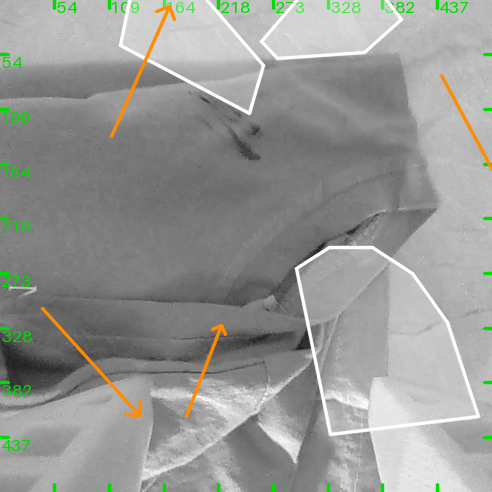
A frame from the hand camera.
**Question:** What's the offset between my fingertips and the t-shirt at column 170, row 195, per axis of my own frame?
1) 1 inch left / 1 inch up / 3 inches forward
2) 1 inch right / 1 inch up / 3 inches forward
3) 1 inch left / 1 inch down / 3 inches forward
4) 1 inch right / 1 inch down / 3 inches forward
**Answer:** 1

